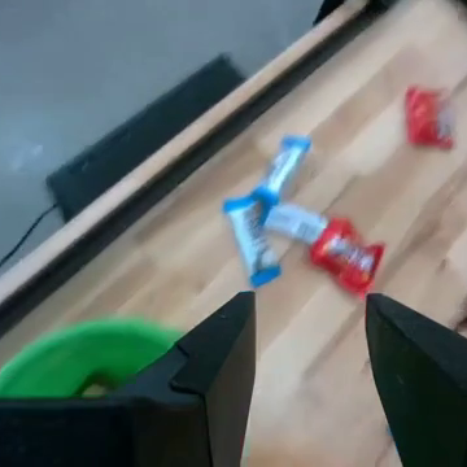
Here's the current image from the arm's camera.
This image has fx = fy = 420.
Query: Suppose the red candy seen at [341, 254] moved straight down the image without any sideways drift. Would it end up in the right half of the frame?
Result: yes
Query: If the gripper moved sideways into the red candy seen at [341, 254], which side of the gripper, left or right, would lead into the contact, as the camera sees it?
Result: right
